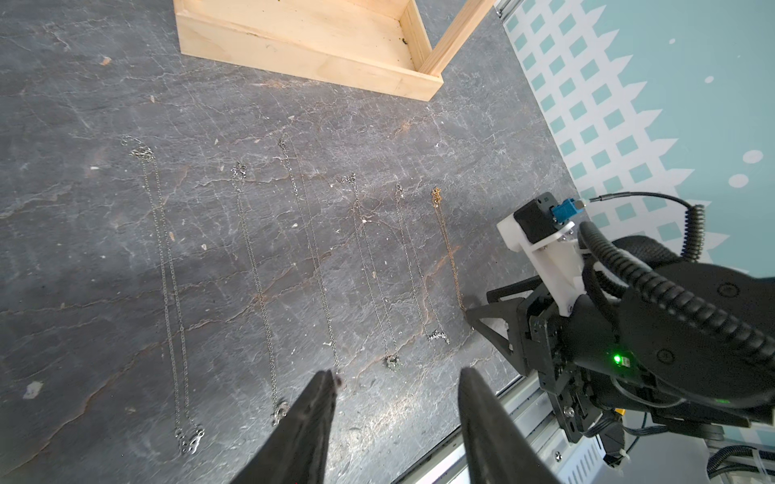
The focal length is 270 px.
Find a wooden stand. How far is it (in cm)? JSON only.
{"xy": [348, 42], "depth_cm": 36.1}
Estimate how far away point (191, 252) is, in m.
0.20
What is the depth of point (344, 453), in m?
0.21
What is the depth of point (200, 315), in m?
0.20
